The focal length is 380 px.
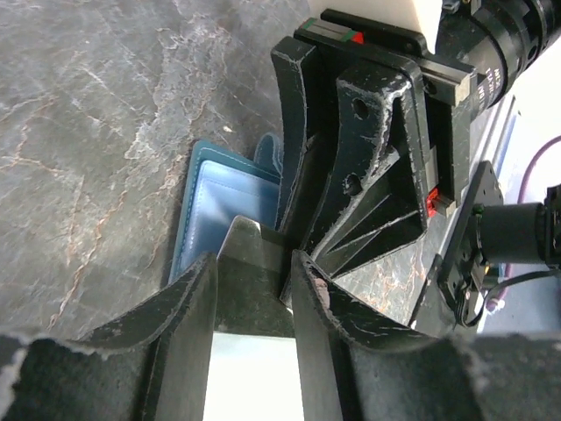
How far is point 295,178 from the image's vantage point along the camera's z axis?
7.08 inches

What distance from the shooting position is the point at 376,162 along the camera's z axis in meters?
0.14

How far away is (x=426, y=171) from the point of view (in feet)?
0.53

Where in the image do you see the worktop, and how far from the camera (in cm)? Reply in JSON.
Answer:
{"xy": [10, 132], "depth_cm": 13.2}

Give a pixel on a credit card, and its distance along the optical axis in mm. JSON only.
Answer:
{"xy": [256, 272], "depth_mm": 179}

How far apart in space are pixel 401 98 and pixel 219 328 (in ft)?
0.41

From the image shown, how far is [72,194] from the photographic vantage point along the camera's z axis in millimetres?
146

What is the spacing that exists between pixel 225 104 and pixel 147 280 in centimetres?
10.1

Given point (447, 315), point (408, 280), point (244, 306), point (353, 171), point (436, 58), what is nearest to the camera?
point (436, 58)

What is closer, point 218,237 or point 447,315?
point 218,237

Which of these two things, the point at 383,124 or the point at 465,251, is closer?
the point at 383,124

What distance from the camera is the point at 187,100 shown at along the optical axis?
7.38 inches

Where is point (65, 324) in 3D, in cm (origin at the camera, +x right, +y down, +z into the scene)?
(-8.3, 4.4, 14.0)

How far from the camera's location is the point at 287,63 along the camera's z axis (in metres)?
0.15

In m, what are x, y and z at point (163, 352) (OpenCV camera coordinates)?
(-0.020, 0.024, 0.062)

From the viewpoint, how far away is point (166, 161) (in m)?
0.18

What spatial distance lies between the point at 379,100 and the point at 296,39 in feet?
0.17

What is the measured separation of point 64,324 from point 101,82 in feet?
0.33

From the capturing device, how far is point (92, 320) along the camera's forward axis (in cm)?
14.7
